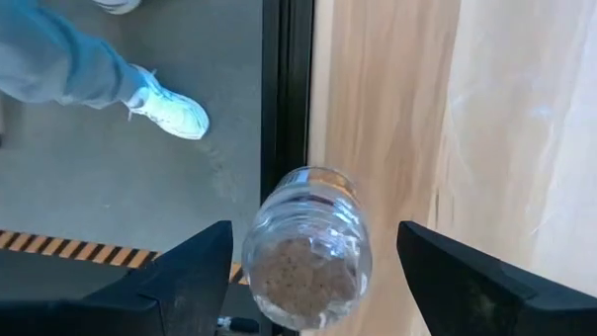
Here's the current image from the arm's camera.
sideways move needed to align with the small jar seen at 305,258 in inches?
Left 0.2 inches
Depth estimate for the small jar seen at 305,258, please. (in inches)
3.3 inches
